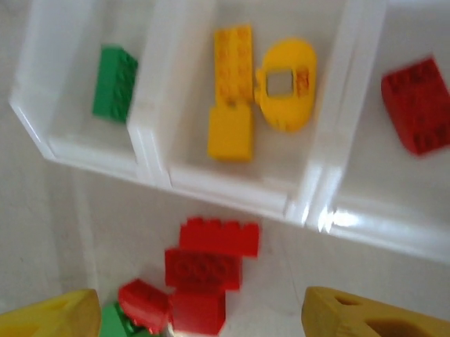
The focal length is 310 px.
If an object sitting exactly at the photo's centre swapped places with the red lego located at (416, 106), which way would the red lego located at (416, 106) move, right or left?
Left

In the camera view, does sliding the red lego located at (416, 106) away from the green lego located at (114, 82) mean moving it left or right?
Right

